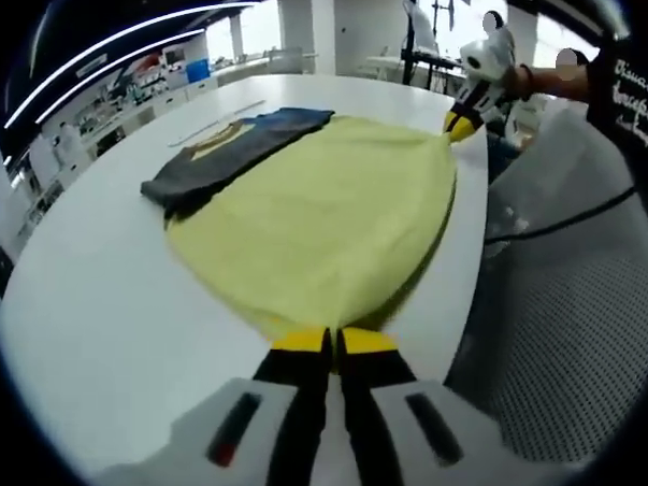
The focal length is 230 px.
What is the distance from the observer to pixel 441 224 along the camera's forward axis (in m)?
0.20

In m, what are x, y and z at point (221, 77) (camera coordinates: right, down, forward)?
(-1.280, -1.992, 2.015)

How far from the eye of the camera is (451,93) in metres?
1.46

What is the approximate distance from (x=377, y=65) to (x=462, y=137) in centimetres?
227.3

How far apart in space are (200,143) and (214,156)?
98 mm

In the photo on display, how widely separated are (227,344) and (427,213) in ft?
0.68

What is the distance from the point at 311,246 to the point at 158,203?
0.812 ft

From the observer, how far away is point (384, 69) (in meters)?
1.86

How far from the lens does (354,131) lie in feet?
1.14

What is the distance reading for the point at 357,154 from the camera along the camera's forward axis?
296mm

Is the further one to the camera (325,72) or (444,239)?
(325,72)

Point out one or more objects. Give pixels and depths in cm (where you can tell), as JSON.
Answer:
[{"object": "yellow garment", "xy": [321, 223], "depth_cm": 21.1}, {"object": "grey mesh chair", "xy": [579, 344]}]

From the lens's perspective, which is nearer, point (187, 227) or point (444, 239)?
point (444, 239)

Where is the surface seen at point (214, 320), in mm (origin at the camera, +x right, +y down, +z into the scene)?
(-86, 62, 156)

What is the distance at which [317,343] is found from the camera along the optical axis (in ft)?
0.31

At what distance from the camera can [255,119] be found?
0.42m

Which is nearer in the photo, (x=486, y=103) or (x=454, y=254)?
(x=454, y=254)

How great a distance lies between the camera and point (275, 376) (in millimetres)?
69
